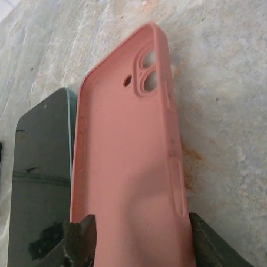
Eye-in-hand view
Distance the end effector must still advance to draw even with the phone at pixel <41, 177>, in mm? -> 65 mm
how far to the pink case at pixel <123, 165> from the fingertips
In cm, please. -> 3.5 cm
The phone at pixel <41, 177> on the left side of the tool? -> yes
